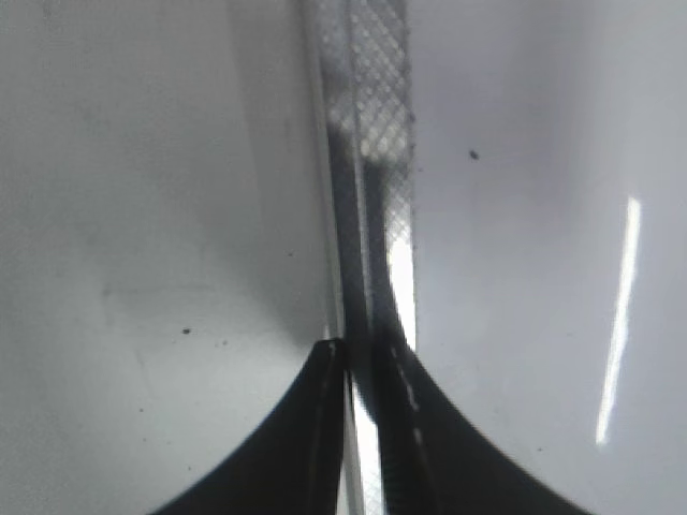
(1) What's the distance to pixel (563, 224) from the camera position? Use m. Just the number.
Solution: 0.120
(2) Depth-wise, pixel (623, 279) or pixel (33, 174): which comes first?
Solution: pixel (33, 174)
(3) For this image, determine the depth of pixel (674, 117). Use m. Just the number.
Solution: 0.111
